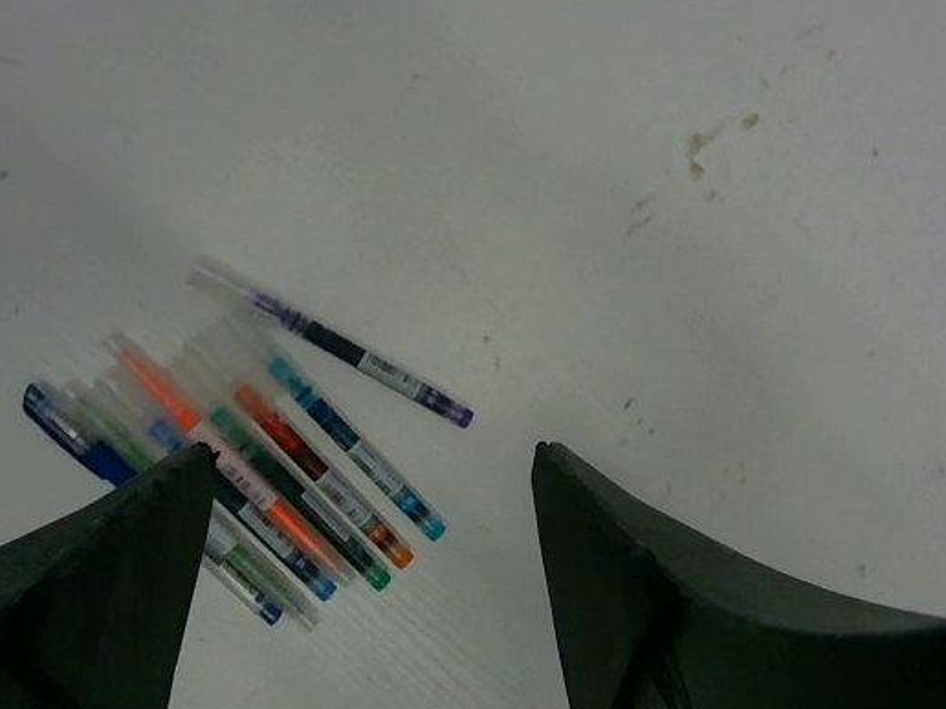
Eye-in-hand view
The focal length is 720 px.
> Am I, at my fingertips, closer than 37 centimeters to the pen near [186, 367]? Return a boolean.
true
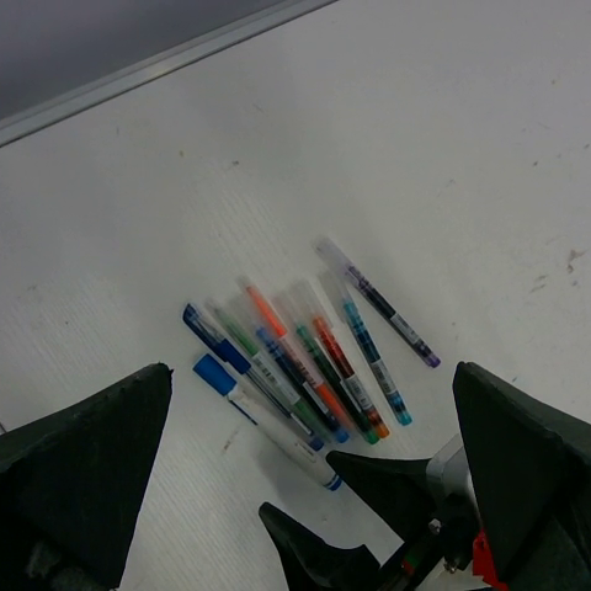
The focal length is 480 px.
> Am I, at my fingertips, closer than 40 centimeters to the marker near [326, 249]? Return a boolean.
true
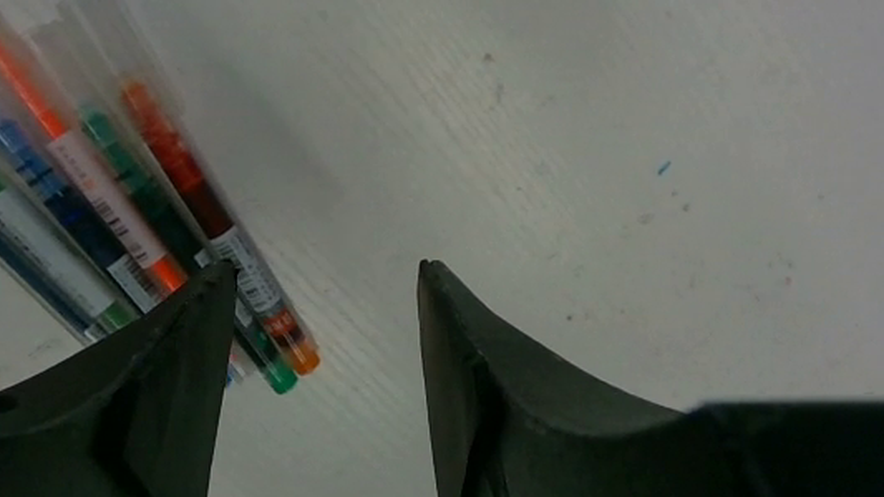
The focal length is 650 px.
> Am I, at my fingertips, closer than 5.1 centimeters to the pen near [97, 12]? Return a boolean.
false
